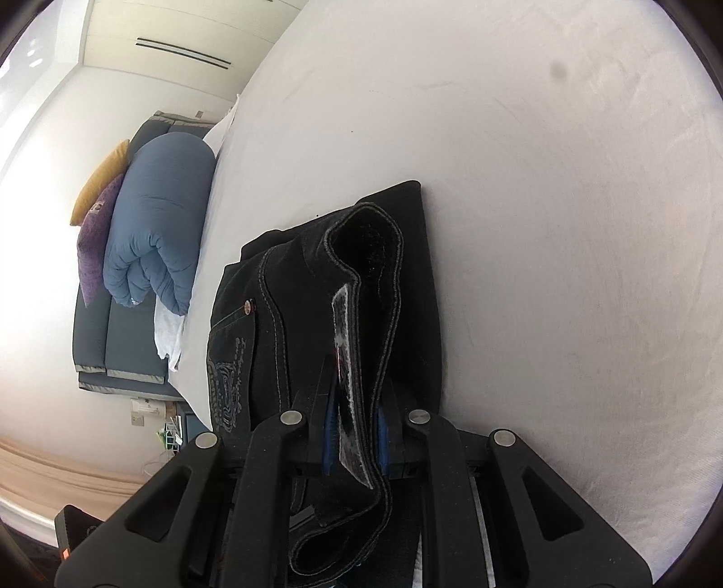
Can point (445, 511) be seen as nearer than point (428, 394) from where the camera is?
Yes

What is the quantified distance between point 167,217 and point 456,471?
1138mm

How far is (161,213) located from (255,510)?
113.0cm

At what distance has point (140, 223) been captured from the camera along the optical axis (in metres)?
0.79

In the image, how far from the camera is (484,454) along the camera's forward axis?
68mm

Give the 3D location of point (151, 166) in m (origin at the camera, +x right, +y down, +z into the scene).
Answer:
(-0.900, -0.578, 0.883)

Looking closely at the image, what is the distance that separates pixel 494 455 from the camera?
6.4 cm

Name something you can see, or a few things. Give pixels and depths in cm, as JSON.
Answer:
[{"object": "blue duvet", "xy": [153, 225], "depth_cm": 81.2}]

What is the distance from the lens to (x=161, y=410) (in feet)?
5.32

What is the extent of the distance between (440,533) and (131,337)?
2.13m

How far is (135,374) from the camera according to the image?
1.43 metres

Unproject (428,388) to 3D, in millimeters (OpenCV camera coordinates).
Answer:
(33, 42, 123)

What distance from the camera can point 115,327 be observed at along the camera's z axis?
1402 millimetres

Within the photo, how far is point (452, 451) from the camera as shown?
6.3cm

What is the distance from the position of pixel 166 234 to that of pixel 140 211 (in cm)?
16.9

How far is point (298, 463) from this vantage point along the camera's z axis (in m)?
0.07
